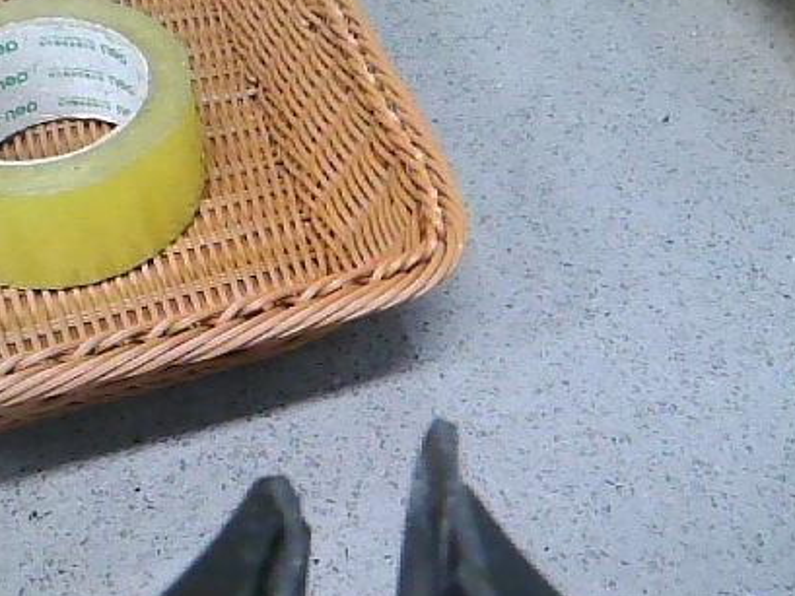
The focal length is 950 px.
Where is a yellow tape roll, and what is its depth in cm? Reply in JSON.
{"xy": [72, 218], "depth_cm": 32.8}
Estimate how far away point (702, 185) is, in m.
0.414
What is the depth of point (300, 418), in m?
0.338
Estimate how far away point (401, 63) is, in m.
0.463
